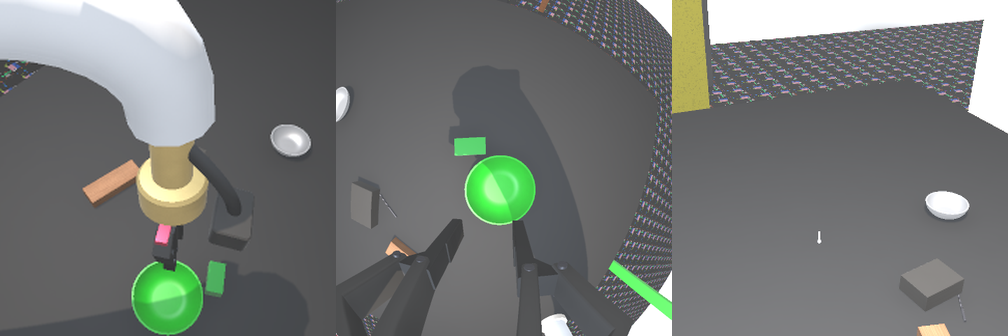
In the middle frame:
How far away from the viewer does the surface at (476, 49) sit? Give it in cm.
Close to 27.8 cm.

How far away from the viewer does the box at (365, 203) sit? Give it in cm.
Close to 23.9 cm.

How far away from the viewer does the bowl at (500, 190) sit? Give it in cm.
Close to 29.5 cm.

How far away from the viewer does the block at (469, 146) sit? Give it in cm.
Close to 26.2 cm.

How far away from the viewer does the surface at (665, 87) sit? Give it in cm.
Close to 134.4 cm.

